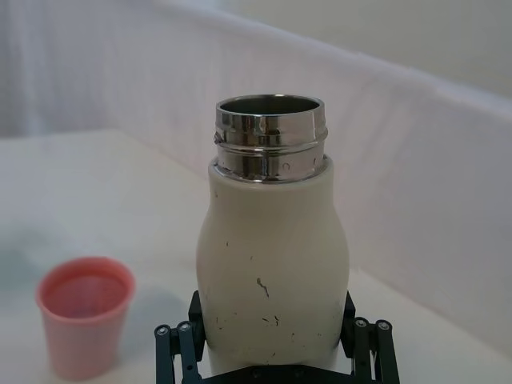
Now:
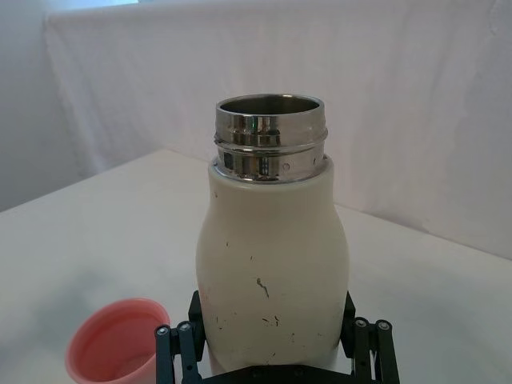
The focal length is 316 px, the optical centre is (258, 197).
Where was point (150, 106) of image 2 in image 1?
[119, 85]
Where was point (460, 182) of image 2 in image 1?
[375, 219]
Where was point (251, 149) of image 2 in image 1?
moved
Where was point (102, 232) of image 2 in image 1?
[49, 196]
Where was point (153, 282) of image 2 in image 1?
[101, 252]
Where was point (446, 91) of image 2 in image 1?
[380, 148]
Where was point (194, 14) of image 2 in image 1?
[190, 18]
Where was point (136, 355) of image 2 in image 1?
[88, 310]
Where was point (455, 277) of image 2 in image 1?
[358, 292]
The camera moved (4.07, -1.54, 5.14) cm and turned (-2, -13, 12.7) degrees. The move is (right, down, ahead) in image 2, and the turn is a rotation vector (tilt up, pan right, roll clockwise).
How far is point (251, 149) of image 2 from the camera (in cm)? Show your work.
In image 1: it moved, so can't triangulate
Estimated depth ≈ 10.3 cm
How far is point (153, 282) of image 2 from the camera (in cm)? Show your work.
In image 1: (101, 252)
Lens distortion: small
Corrected for the turn = (101, 252) rotated by (2, 13, -12.7) degrees = (196, 260)
Shift in x = 196 - 153 = 43 px
Pixels from centre = 196 - 258 = -62 px
Depth = (focal length × move right - pixels from centre × move ahead) / shift = (316 × 4.07 - (-62) × 5.14) / 43 = (1286.12 - (-318.68)) / 43 = 1604.8 / 43 = 37.3 cm
